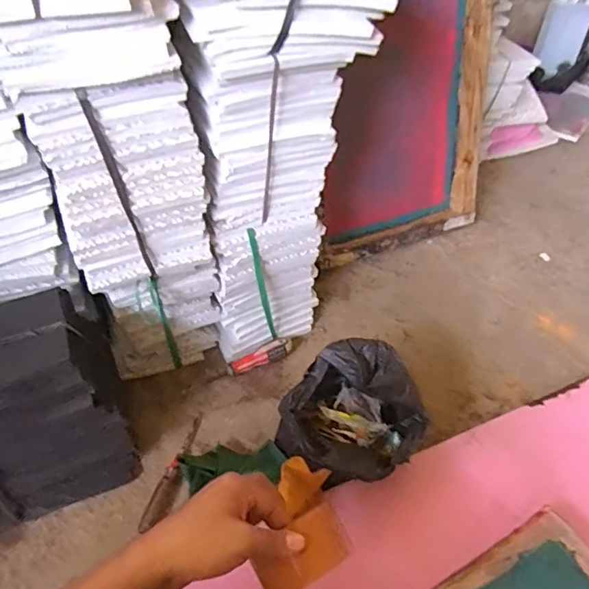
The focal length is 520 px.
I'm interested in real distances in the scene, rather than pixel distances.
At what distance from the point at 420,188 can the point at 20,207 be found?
27.05 inches

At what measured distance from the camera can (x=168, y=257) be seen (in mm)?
652

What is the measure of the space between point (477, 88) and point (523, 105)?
31.6cm

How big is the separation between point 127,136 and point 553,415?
2.214 feet

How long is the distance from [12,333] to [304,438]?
0.356 metres

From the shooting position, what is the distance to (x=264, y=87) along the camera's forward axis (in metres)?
0.553

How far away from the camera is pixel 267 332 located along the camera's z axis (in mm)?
832

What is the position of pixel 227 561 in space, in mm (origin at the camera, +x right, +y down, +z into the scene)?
(-52, 206, 406)

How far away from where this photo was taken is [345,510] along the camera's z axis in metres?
0.667

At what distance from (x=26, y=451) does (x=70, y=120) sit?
0.370 meters

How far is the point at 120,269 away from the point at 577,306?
78.3 centimetres

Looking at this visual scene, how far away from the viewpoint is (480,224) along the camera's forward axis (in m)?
1.059

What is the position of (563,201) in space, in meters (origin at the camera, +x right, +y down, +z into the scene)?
(0.573, -0.198, 1.119)

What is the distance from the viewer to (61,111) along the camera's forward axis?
0.496m

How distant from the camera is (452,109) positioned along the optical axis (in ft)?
3.076

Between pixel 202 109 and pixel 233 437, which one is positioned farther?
pixel 233 437

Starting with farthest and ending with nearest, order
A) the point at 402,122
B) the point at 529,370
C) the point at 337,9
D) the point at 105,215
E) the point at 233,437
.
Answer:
the point at 402,122 > the point at 529,370 > the point at 233,437 > the point at 105,215 > the point at 337,9

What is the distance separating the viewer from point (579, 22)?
121.1 centimetres

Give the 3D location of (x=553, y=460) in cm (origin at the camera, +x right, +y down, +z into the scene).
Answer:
(35.2, 22.6, 71.3)

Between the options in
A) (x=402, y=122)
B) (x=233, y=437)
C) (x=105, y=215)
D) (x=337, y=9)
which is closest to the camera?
(x=337, y=9)

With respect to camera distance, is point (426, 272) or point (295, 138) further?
point (426, 272)

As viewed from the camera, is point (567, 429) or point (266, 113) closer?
point (266, 113)

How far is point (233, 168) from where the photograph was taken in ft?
2.010
